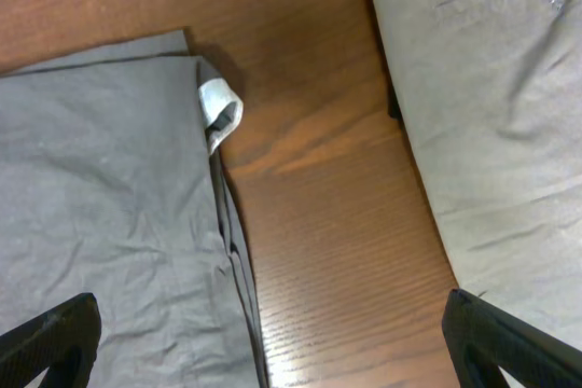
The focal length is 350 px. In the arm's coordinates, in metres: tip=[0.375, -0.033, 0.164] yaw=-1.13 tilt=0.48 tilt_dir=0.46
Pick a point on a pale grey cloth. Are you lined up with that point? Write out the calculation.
Pale grey cloth: pixel (502, 65)
Going straight down, the gripper lands at: (272, 249)
Offset right in the image ~ 0.151 m
Offset up in the image ~ 0.126 m
Image right, in the arm's axes = (cos(yaw), sin(yaw)) = (cos(-1.13), sin(-1.13)) = (0.427, -0.904)
Image up, in the arm's axes = (-sin(yaw), cos(yaw)) = (0.904, 0.427)
Move = offset right * image right + offset up * image up = 0.151 * (0.427, -0.904) + 0.126 * (0.904, 0.427) = (0.178, -0.083) m
New position = tip + move = (0.375, -0.033) + (0.178, -0.083) = (0.553, -0.116) m
Distance to move = sqrt(0.178**2 + (-0.083)**2) = 0.196 m
Lined up (within 0.02 m)? 0.196 >= 0.02, so no
